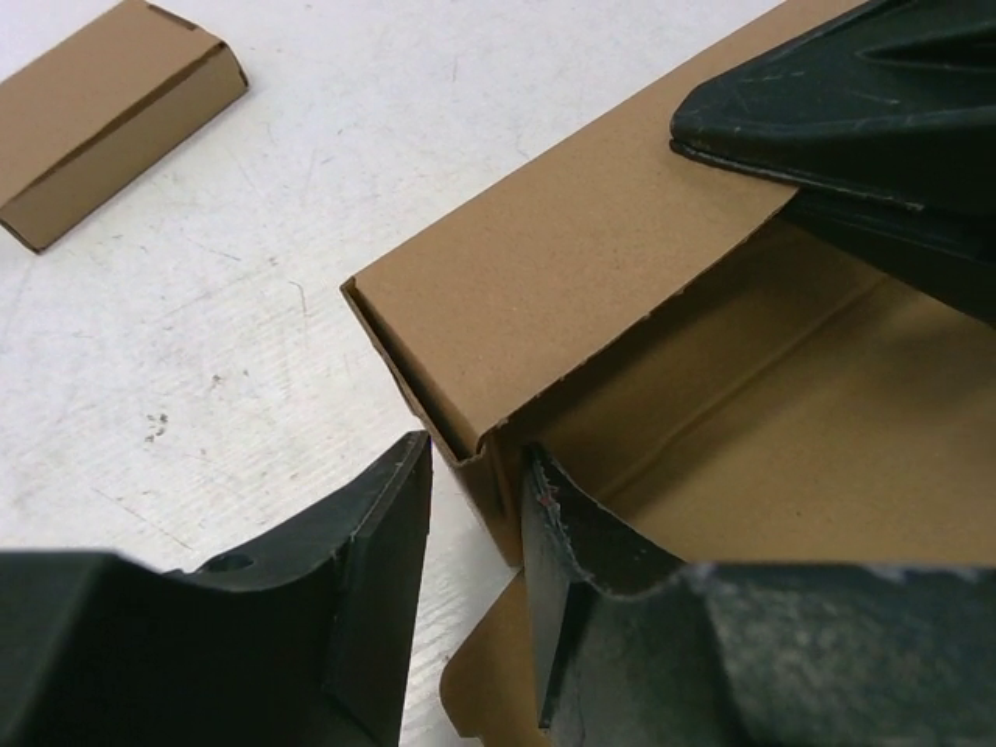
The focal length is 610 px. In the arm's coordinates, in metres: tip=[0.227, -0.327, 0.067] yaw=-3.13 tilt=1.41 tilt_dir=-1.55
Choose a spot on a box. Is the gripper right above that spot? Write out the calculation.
Box: at (129, 86)
Where the gripper would land: (474, 450)
Gap right in the picture ≈ -0.171 m
Gap up in the picture ≈ 0.199 m
Picture right, in the arm's axes = (cos(yaw), sin(yaw)) = (cos(-3.13), sin(-3.13)) = (-1.000, -0.012)
Picture up, in the arm's axes = (-sin(yaw), cos(yaw)) = (0.012, -1.000)
Move = gap right × picture right + gap up × picture up = -0.171 × (-1.000, -0.012) + 0.199 × (0.012, -1.000) = (0.173, -0.197) m
Goal = tip + move = (0.227, -0.327) + (0.173, -0.197) = (0.400, -0.524) m
Length of the move = √(0.173² + (-0.197)²) = 0.262 m
Lined up (within 0.02 m)? 0.262 ≥ 0.02, so no
